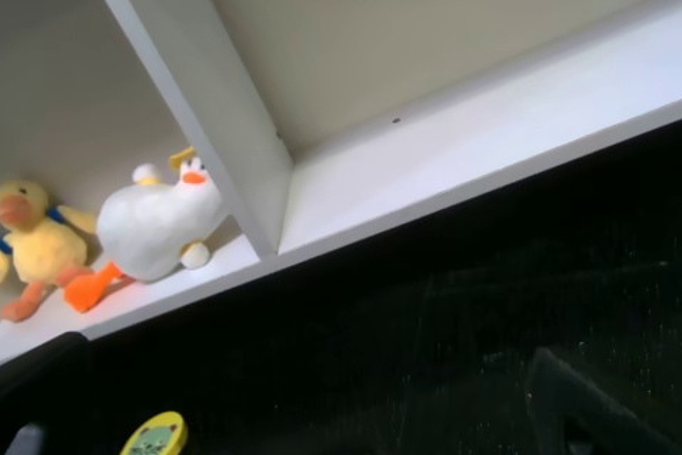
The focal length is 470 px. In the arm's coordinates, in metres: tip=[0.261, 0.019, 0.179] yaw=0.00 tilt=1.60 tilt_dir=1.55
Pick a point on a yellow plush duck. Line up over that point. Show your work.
Yellow plush duck: pixel (43, 246)
Spot straight below the gripper: below the image
Gap right in the image ≈ -0.309 m
Gap up in the image ≈ 0.298 m
Image right, in the arm's axes = (cos(yaw), sin(yaw)) = (cos(0.00), sin(0.00)) = (1.000, 0.000)
Image up, in the arm's axes = (-sin(yaw), cos(yaw)) = (0.000, 1.000)
Move = gap right × image right + gap up × image up = -0.309 × (1.000, 0.000) + 0.298 × (0.000, 1.000) = (-0.309, 0.298) m
Goal = tip + move = (0.261, 0.019) + (-0.309, 0.298) = (-0.048, 0.317) m
Distance to move = √((-0.309)² + 0.298²) = 0.429 m
Lined up before moving (within 0.02 m)? 0.429 ≥ 0.02, so no
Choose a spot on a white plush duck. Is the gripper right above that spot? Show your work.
White plush duck: pixel (157, 219)
Spot straight below the gripper: below the image
Gap right in the image ≈ -0.150 m
Gap up in the image ≈ 0.227 m
Image right, in the arm's axes = (cos(yaw), sin(yaw)) = (cos(0.00), sin(0.00)) = (1.000, 0.000)
Image up, in the arm's axes = (-sin(yaw), cos(yaw)) = (0.000, 1.000)
Move = gap right × image right + gap up × image up = -0.150 × (1.000, 0.000) + 0.227 × (0.000, 1.000) = (-0.150, 0.227) m
Goal = tip + move = (0.261, 0.019) + (-0.150, 0.227) = (0.111, 0.246) m
Distance to move = √((-0.150)² + 0.227²) = 0.272 m
Lined up (within 0.02 m)? 0.272 ≥ 0.02, so no
